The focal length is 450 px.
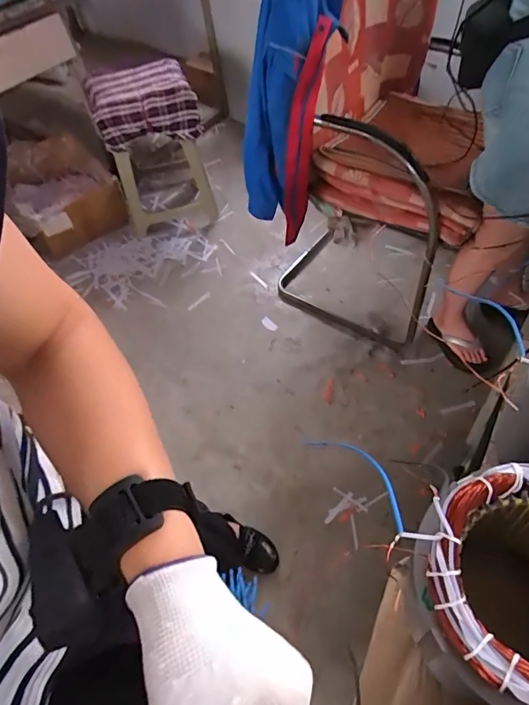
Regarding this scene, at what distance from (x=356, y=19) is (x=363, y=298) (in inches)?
33.71

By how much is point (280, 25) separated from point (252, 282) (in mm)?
879

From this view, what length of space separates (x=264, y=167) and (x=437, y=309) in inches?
30.03

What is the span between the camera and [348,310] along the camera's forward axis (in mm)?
1665

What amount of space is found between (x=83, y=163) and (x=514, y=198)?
1.695 metres

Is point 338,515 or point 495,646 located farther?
point 338,515

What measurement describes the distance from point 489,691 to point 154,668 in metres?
0.195

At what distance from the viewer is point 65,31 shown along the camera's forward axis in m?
1.687

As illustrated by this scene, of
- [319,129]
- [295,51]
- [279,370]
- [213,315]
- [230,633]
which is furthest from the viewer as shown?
[213,315]

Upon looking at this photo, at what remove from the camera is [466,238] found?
3.662 feet

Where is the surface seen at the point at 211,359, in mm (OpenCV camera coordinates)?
(-186, 27, 1615)

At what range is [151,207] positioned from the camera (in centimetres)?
209.3

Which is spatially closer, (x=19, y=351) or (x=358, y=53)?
(x=19, y=351)

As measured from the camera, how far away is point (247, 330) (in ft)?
5.447

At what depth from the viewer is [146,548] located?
243 millimetres

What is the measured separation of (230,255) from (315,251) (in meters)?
0.391

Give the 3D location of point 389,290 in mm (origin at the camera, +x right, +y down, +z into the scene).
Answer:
(482, -238, 1725)

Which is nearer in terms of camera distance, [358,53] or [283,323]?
[358,53]

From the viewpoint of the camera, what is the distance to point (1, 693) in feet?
1.003

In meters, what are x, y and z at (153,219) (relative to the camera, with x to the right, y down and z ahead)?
(-0.482, -0.581, 2.034)

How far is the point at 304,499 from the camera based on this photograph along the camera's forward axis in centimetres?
129.2

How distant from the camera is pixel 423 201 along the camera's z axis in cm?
109.8

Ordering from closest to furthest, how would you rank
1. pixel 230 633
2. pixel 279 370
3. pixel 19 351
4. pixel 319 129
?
1. pixel 230 633
2. pixel 19 351
3. pixel 319 129
4. pixel 279 370
